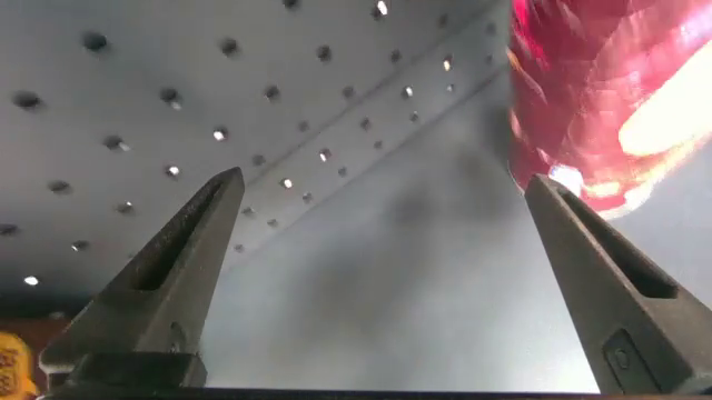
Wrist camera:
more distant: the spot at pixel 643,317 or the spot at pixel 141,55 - The spot at pixel 141,55.
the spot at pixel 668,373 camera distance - 69 millimeters.
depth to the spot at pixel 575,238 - 98 millimeters.
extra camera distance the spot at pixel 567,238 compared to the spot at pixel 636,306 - 26 millimeters.
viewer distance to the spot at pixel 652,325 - 72 millimeters.
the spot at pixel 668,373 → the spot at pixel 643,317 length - 11 millimeters.
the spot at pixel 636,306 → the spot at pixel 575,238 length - 25 millimeters.
